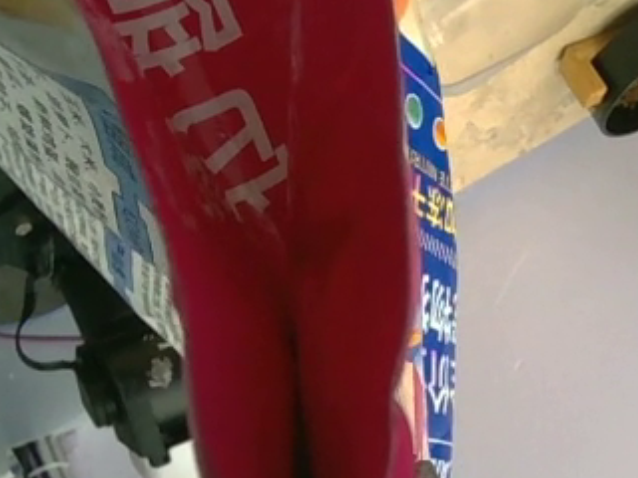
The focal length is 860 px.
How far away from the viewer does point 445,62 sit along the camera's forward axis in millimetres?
598

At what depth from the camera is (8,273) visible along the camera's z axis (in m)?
0.58

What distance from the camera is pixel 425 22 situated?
1.790 ft

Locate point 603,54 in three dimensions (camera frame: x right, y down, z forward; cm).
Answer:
(22.0, -14.3, 65.4)

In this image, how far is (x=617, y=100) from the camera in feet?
2.14

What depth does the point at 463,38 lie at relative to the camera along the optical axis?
0.58m

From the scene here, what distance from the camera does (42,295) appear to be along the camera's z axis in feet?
1.99

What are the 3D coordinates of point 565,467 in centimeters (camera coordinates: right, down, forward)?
(22.5, 20.8, 74.8)

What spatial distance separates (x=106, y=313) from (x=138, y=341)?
0.03m

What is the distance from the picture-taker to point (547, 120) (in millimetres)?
772

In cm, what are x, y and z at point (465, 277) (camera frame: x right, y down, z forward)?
(14.3, 3.8, 82.3)

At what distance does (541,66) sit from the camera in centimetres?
67.5

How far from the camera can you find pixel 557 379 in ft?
2.53
